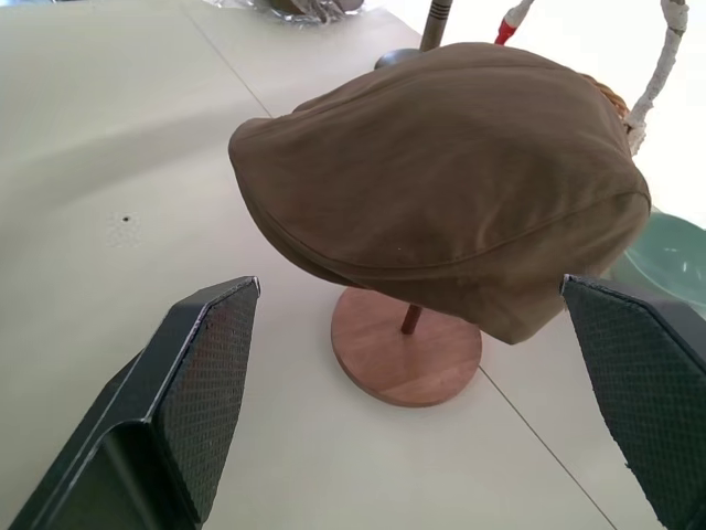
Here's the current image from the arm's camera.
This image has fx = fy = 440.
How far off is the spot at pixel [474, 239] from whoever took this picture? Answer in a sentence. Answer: The z-distance from the camera to the spot at pixel [474, 239] is 183 millimeters.
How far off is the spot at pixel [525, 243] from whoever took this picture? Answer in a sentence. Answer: The z-distance from the camera to the spot at pixel [525, 243] is 186 millimeters.
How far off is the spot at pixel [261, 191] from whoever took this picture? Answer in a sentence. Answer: The z-distance from the camera to the spot at pixel [261, 191] is 223 millimeters.
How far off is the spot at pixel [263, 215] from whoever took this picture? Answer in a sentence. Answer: The z-distance from the camera to the spot at pixel [263, 215] is 219 millimeters.
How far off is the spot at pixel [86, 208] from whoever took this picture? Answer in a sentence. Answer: The z-distance from the camera to the spot at pixel [86, 208] is 455 millimeters.
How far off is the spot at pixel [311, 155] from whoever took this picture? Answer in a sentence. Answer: The z-distance from the camera to the spot at pixel [311, 155] is 219 millimeters.
